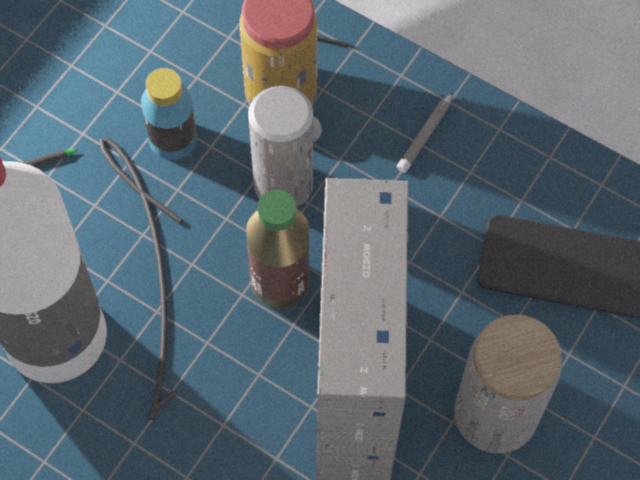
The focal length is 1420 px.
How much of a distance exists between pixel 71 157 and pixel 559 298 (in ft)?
1.501

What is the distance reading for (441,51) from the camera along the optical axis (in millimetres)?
2343

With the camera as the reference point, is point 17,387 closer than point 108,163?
Yes

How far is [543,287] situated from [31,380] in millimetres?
447

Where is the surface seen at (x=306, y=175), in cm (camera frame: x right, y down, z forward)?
(-1.2, -5.6, 123.2)

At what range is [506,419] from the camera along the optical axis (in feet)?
3.590

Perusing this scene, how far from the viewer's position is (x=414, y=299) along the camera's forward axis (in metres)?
1.239

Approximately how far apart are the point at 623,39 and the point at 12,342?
149.7cm

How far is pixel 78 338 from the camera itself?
3.768 ft

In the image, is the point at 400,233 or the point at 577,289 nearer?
the point at 400,233

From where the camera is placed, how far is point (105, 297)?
1.238 meters

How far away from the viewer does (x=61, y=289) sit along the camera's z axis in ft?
3.483

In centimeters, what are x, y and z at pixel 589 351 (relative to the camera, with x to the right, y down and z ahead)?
(23.2, 9.6, 122.0)

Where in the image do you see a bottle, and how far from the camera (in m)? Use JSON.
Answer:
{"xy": [278, 250], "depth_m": 1.135}

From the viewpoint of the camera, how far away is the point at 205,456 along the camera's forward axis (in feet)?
3.866

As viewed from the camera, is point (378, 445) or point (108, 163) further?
point (108, 163)

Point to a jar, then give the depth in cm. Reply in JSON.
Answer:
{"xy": [279, 46], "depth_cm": 120.1}

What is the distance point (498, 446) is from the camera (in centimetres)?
115.8

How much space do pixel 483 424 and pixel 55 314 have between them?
13.59 inches
